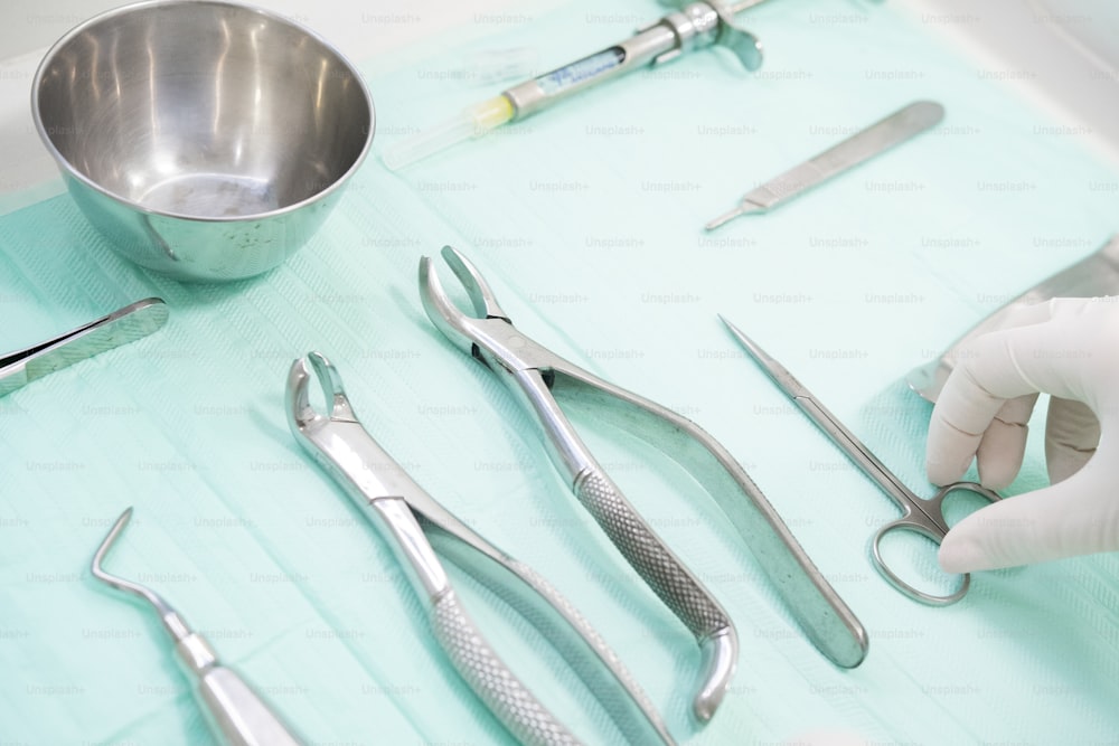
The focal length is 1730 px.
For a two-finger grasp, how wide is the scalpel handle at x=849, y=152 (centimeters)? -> 0.9 cm
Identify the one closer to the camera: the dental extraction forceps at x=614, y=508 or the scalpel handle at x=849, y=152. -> the dental extraction forceps
